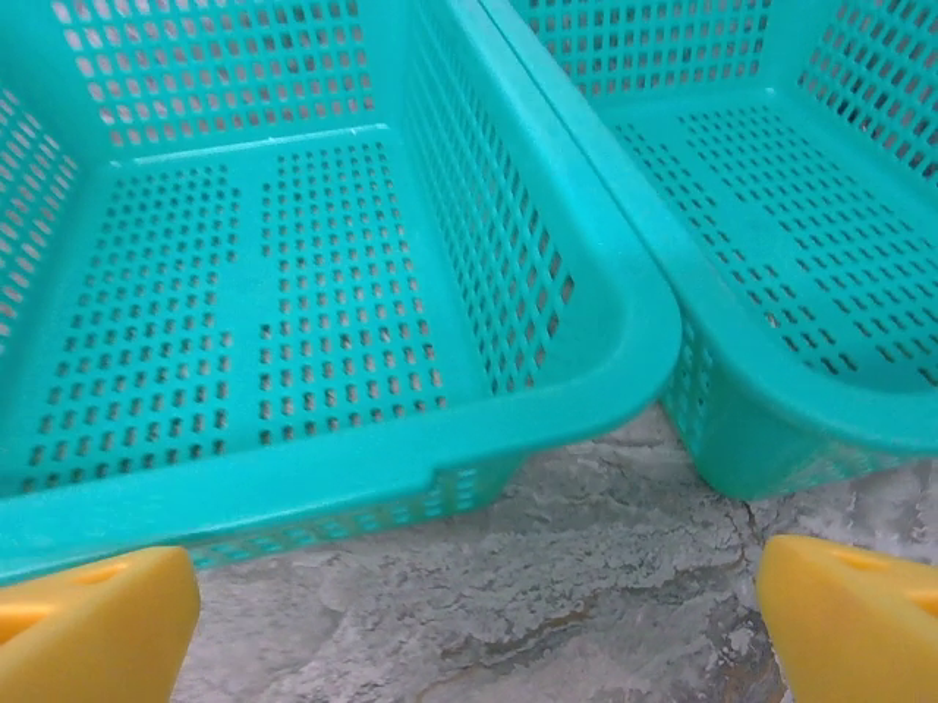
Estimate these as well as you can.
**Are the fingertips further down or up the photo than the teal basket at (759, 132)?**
The fingertips are further down in the photo.

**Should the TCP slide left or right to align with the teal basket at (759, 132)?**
The teal basket at (759, 132)? right.

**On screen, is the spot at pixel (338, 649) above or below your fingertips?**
In the frame, the spot at pixel (338, 649) is below the fingertips.

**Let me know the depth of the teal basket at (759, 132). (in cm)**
Close to 37.1 cm.

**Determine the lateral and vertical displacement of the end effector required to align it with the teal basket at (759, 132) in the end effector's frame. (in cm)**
It's 18.9 cm to the right and 4.4 cm up in the gripper's frame.

